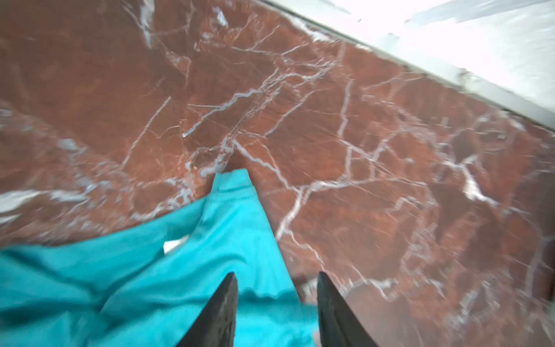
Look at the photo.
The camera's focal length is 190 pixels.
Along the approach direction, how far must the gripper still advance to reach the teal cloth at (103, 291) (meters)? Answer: 0.031 m
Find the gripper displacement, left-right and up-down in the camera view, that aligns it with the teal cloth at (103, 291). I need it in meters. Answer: 0.125 m to the left, then 0.048 m down
